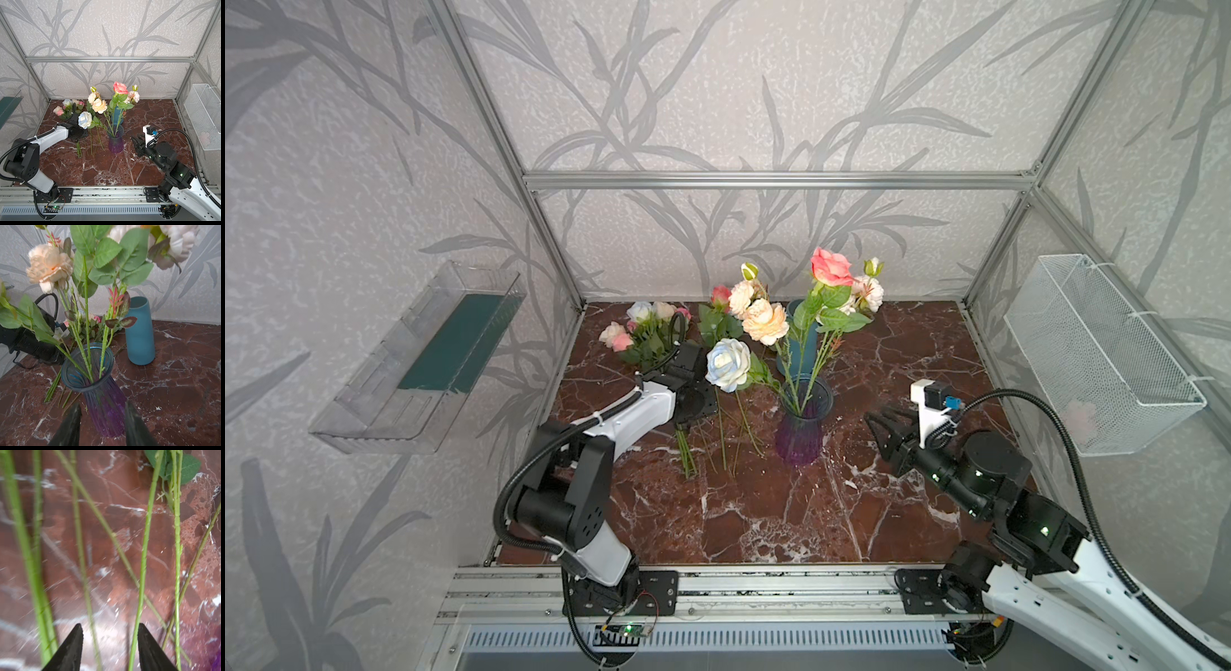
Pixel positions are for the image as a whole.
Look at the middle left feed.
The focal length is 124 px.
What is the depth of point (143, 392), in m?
0.383
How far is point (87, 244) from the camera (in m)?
0.173
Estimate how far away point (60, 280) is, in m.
0.224
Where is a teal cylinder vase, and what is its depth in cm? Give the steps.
Pixel: (139, 332)
Opposite edges: (125, 332), (152, 329)
Size in the image = √((152 - 125)² + (332 - 329)²) = 27 px
Real size ≈ 8.4 cm
Distance = focal length · real size / size in the image = 124 · 8.4 / 27 = 38.6 cm
